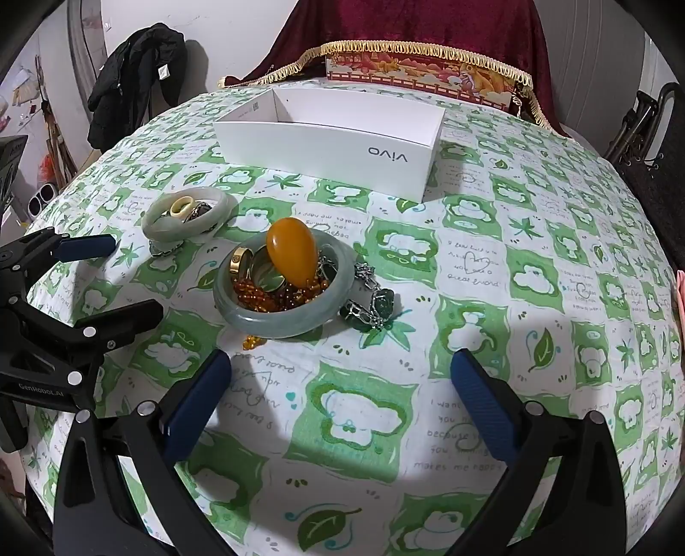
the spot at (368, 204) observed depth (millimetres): 172
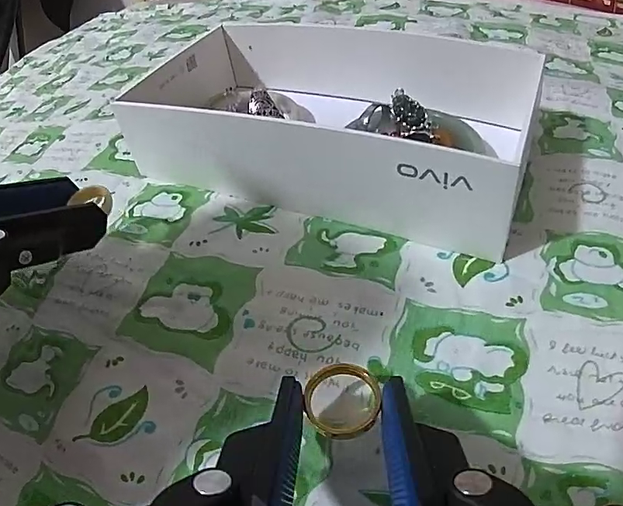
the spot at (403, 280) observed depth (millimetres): 163
